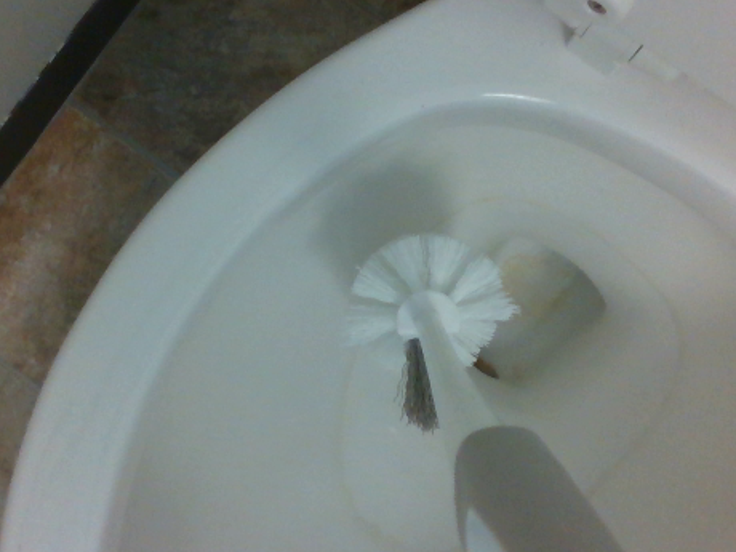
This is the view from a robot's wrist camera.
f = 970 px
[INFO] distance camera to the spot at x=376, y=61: 393 mm
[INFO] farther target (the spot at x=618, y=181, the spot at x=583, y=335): the spot at x=583, y=335
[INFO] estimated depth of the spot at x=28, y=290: 746 mm
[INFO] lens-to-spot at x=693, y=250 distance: 491 mm
